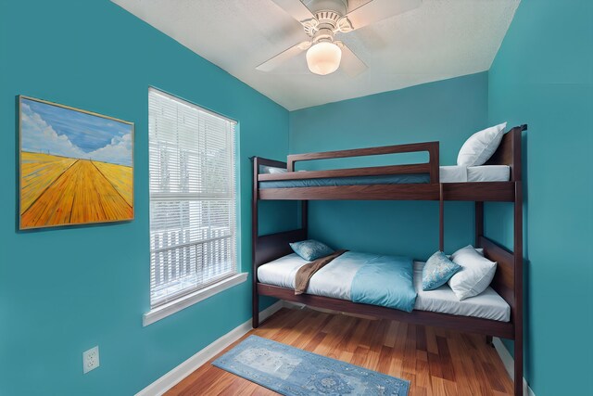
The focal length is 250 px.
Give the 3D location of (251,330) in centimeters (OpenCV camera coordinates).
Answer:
(-47, 139, 258)

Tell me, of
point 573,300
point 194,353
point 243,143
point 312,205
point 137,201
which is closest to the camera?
point 573,300

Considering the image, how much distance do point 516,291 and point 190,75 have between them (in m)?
2.84

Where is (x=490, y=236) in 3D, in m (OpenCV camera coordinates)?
(1.81, 0.35, 2.29)

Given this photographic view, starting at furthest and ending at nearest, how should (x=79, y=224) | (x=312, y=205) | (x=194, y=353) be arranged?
1. (x=312, y=205)
2. (x=194, y=353)
3. (x=79, y=224)

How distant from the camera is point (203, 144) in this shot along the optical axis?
2201 mm

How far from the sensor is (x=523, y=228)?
5.41ft

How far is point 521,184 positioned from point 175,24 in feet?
8.62

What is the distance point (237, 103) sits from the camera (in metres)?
2.54

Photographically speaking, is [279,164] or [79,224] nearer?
[79,224]

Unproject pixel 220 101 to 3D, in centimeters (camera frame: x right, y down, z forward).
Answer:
(-72, -91, 233)

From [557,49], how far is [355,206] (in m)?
2.15

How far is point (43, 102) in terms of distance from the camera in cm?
123

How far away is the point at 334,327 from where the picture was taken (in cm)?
262

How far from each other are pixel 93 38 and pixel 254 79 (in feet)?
4.56

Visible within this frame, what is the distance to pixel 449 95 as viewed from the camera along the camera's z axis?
269 centimetres

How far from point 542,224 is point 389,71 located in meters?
1.86

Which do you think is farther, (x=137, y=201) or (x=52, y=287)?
(x=137, y=201)

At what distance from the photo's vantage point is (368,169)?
2062 millimetres

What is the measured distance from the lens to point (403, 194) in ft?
6.51

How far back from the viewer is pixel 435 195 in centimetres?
189

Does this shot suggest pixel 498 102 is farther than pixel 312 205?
No

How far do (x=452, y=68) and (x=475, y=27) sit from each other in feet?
2.09
